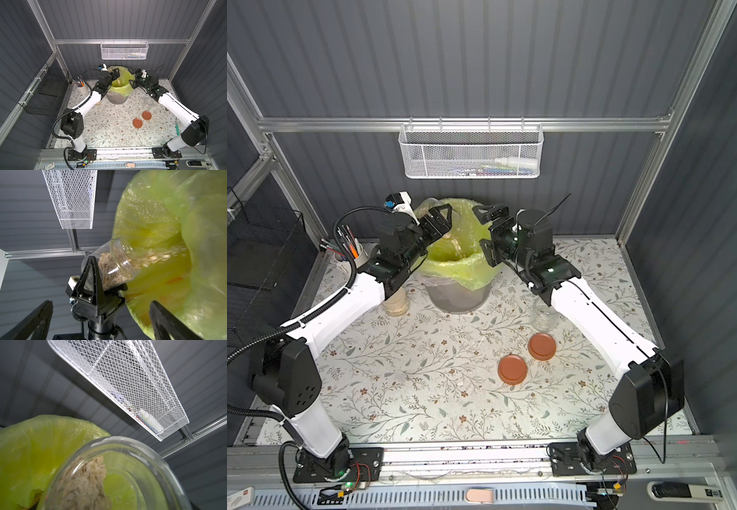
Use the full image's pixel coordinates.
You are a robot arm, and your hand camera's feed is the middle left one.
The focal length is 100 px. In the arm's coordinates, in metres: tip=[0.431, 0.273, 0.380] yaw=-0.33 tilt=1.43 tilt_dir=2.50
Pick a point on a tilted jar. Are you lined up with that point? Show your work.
Tilted jar: at (118, 264)
Where the gripper would land if lowered vertically: (176, 299)
Error right in the image ≈ -0.070 m
Error up in the image ≈ 0.017 m
Image right, in the arm's axes = (cos(yaw), sin(yaw)) = (cos(-0.33), sin(-0.33)) = (0.946, -0.324)
Image up, in the arm's axes = (-sin(yaw), cos(yaw)) = (0.324, 0.946)
Move = error right × image right + error up × image up = -0.070 × (0.946, -0.324) + 0.017 × (0.324, 0.946) = (-0.061, 0.039) m
Target = tip + move = (0.431, 0.273) + (-0.061, 0.039) = (0.370, 0.312) m
Length of the move = √((-0.061)² + 0.039²) = 0.072 m
Lined up (within 0.02 m)? 0.072 ≥ 0.02, so no
